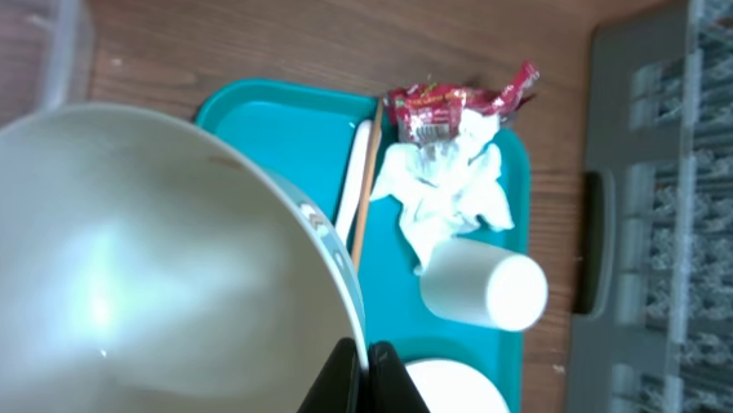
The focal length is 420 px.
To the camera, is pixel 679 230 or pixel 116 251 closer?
pixel 116 251

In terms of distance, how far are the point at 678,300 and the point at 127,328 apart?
407mm

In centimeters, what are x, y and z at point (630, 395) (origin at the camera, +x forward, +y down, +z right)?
(37.5, 17.2, 23.9)

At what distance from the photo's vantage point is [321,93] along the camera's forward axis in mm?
331

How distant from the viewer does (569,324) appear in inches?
17.41

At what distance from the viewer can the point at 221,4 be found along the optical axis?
0.322 metres

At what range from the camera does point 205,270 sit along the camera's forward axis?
0.138 metres

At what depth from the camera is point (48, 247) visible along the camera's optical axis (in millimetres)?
117

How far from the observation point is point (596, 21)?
0.470 metres

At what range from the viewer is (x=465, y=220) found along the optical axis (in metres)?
0.365

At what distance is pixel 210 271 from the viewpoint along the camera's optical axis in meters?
0.138

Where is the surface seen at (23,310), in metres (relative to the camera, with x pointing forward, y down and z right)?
(0.115, 0.029, -0.095)

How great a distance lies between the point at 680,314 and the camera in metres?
0.351

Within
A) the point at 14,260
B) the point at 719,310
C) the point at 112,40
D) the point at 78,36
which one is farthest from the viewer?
the point at 719,310

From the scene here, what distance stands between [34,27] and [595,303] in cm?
52.4

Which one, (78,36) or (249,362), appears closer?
(249,362)

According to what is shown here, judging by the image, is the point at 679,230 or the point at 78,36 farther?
the point at 679,230

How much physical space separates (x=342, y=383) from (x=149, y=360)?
96mm

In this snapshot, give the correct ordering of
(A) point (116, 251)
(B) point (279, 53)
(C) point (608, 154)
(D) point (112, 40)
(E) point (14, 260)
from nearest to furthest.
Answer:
(E) point (14, 260) → (A) point (116, 251) → (D) point (112, 40) → (B) point (279, 53) → (C) point (608, 154)

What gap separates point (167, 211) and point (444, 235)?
0.275m

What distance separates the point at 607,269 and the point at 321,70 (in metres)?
0.333

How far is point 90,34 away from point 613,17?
0.520 metres

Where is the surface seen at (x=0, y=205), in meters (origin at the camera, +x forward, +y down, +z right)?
(0.103, 0.000, -0.091)
